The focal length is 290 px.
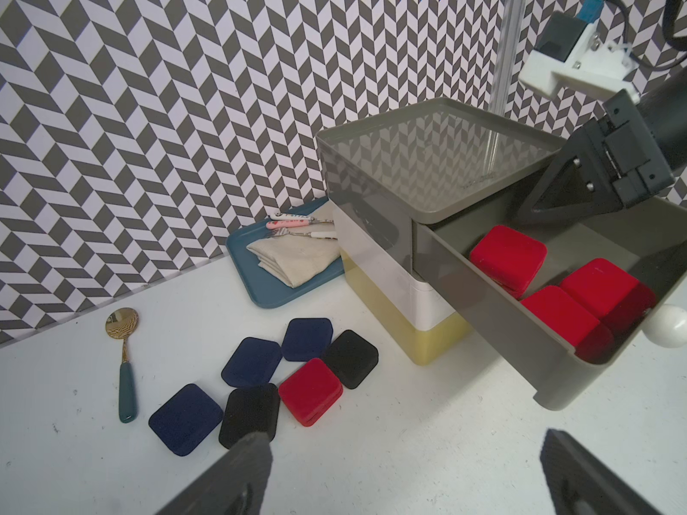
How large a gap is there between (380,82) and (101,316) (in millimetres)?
602

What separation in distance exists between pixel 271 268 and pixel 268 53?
0.30 metres

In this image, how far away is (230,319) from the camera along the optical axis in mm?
466

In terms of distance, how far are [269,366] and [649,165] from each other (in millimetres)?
412

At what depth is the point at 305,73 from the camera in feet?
1.64

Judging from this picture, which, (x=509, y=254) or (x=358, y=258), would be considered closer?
(x=509, y=254)

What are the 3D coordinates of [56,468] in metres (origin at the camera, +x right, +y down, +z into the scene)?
(-0.307, 0.216, 0.358)

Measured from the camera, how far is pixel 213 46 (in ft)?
1.44

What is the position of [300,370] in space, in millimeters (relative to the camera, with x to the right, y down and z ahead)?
(-50, 132, 358)

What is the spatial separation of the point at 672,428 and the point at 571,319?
24.2cm

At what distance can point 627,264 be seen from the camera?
23.5 cm

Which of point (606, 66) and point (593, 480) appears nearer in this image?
point (593, 480)

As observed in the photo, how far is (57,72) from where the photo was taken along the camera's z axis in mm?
399

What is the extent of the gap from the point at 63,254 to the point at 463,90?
2.602 feet

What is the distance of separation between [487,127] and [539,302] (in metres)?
0.22

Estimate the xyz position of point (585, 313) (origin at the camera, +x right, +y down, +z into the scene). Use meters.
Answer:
(0.178, 0.038, 0.183)

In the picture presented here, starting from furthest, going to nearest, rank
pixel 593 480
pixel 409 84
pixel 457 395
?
1. pixel 409 84
2. pixel 457 395
3. pixel 593 480

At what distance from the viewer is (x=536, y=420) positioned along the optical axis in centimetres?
28.2

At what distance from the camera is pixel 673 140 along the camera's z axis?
165mm

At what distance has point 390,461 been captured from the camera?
0.940ft

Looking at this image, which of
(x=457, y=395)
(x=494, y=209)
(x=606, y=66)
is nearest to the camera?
(x=606, y=66)

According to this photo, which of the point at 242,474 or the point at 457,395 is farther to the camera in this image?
the point at 457,395

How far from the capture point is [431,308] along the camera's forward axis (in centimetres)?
28.3
